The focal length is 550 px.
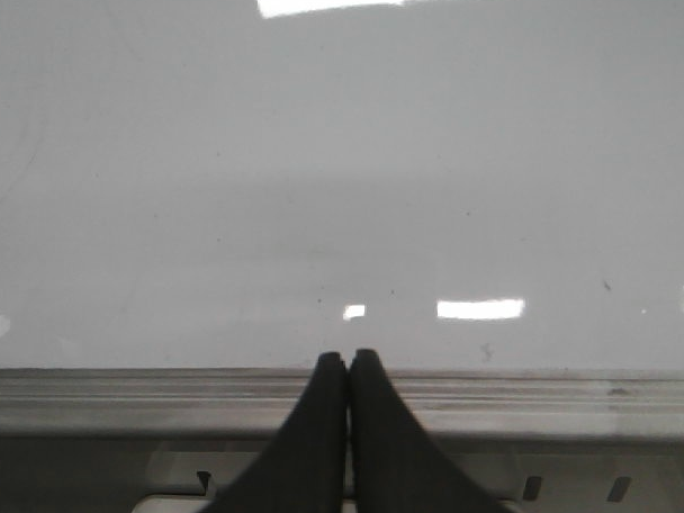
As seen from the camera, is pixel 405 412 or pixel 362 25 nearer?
pixel 405 412

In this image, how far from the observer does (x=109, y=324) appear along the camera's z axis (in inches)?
6.93

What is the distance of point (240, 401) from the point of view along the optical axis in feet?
0.549

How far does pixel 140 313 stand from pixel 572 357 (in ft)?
0.434

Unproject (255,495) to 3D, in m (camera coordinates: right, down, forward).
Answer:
(-0.010, 0.029, 0.067)

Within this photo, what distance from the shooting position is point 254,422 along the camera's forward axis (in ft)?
0.545

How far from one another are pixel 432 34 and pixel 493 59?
0.066 ft

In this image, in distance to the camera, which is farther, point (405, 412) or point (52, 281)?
point (52, 281)

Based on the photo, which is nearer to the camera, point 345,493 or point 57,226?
point 345,493

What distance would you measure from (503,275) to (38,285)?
14.6 cm

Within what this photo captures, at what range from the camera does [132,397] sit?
170 mm

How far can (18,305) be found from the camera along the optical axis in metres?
0.179

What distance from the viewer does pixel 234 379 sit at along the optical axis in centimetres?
16.9

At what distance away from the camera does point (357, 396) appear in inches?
3.62

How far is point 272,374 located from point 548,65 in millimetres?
125

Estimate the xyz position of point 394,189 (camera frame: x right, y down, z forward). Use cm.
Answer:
(1.6, -2.1, 16.9)

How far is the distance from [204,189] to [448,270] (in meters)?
0.080

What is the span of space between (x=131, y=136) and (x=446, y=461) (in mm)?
147

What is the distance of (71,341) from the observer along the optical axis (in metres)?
0.177

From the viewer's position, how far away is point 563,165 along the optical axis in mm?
164

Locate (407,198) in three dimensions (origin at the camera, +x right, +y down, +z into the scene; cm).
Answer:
(2.0, -1.8, 16.8)
